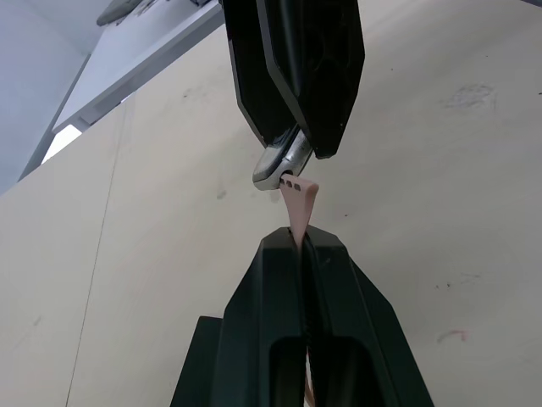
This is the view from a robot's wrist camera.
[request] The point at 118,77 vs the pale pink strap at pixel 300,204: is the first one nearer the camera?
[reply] nope
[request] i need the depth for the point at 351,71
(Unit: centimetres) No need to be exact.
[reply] 9 cm
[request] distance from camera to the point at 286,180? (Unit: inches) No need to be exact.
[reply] 4 in
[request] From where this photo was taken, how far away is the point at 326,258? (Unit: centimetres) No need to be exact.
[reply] 7 cm
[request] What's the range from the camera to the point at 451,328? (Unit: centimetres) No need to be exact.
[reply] 13 cm
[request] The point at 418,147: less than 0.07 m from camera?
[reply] nope
